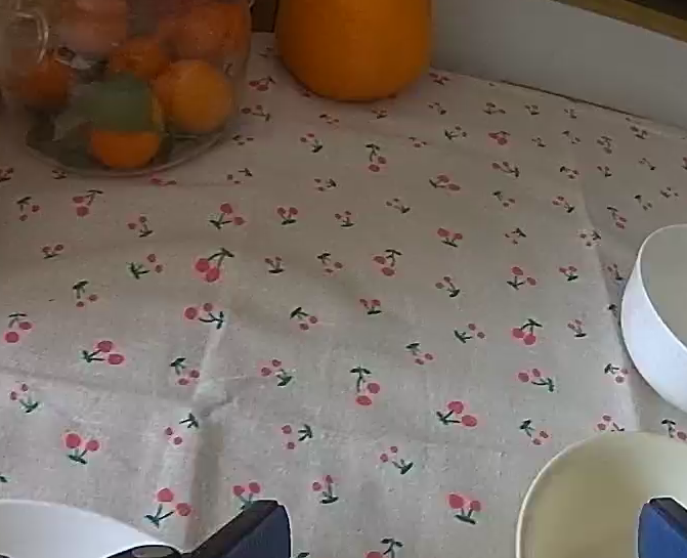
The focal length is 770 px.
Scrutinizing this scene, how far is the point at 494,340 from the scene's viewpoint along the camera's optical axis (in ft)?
1.134

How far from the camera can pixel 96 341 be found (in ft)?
0.996

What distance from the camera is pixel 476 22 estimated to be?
503 mm

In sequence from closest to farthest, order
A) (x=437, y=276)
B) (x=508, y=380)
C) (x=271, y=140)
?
(x=508, y=380) → (x=437, y=276) → (x=271, y=140)

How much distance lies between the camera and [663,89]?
52.5 centimetres

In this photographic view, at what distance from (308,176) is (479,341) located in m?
0.127

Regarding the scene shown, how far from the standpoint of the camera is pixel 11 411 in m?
0.273

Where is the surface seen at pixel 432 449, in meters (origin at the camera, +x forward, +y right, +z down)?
(0.296, 0.035, 0.068)

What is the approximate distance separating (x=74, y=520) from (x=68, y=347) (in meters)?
0.112

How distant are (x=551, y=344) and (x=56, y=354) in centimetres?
22.3

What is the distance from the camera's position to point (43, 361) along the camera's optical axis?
291 millimetres

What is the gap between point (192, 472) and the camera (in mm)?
270

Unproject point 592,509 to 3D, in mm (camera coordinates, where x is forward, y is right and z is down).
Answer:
(272, 94, 88)

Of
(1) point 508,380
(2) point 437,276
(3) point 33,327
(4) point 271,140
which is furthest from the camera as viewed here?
(4) point 271,140

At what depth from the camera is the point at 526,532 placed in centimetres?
24.0

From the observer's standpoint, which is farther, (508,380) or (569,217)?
(569,217)

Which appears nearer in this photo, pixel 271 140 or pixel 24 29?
pixel 24 29

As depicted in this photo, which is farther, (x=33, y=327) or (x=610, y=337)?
(x=610, y=337)

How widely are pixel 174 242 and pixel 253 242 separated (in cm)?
3.8

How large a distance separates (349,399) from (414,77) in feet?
0.741

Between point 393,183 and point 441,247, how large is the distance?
51 millimetres

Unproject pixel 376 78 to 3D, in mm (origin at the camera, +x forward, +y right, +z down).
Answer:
(431, 17, -116)

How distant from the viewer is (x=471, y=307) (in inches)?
14.13
